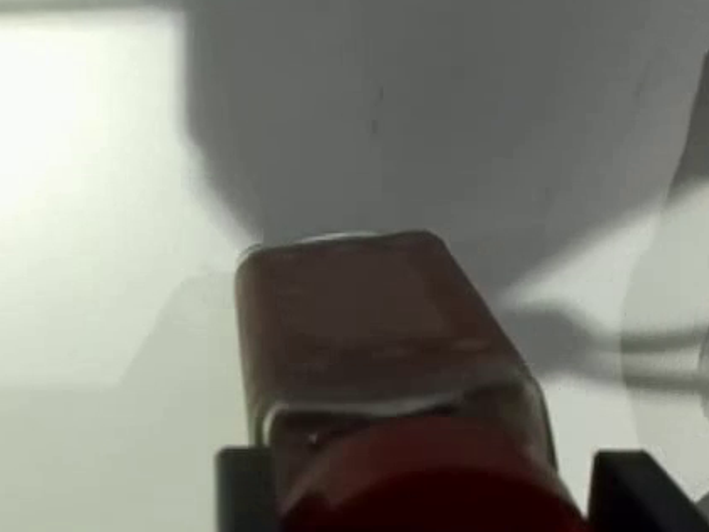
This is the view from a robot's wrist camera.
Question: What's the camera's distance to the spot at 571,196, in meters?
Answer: 0.302 m.

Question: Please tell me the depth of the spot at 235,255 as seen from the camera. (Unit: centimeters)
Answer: 29.4 cm.

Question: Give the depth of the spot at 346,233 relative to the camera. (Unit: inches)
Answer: 11.7 in.

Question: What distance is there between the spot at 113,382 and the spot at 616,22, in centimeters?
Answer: 14.4 cm.

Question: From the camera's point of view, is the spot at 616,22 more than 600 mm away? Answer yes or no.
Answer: No.

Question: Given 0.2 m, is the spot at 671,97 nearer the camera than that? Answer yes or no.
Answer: No.

